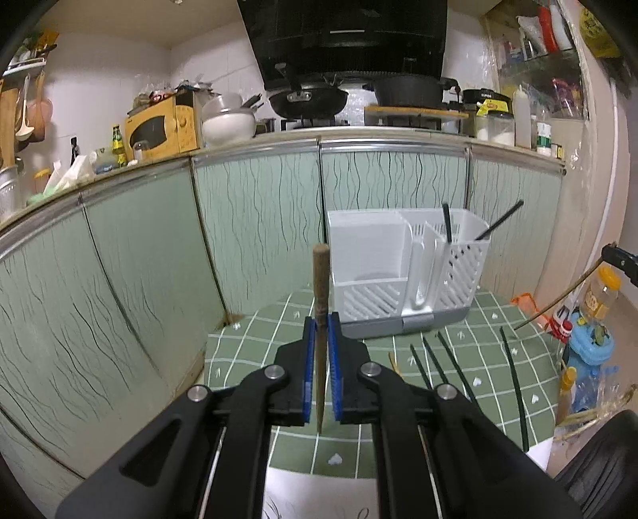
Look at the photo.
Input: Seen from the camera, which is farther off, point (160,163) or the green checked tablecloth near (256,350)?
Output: Point (160,163).
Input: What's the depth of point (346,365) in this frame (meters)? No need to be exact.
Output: 0.08 m.
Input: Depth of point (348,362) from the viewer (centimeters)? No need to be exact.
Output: 8 cm.
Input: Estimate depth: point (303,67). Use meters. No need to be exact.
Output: 0.91 m.
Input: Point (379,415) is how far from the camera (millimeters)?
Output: 60 mm.
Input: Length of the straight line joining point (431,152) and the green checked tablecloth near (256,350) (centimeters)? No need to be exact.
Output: 66 cm.
